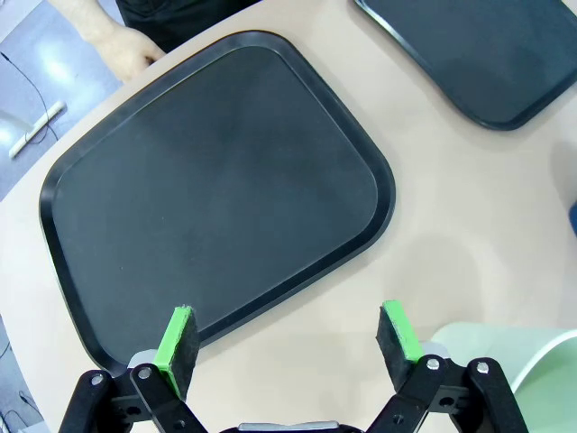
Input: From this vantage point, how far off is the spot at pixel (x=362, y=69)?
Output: 30.8 centimeters.
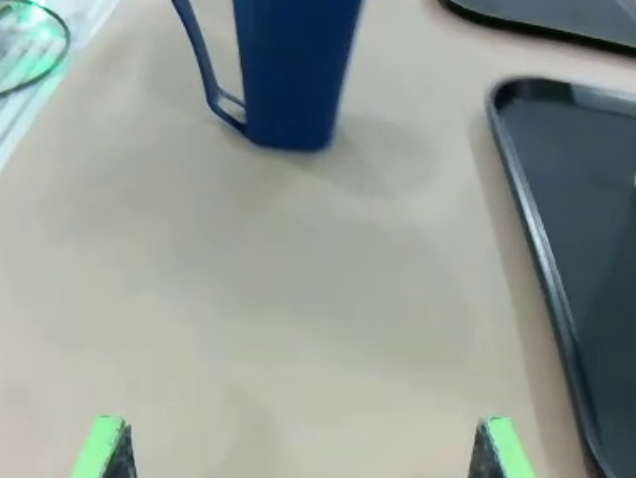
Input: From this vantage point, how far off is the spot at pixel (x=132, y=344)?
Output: 25.3 centimeters.
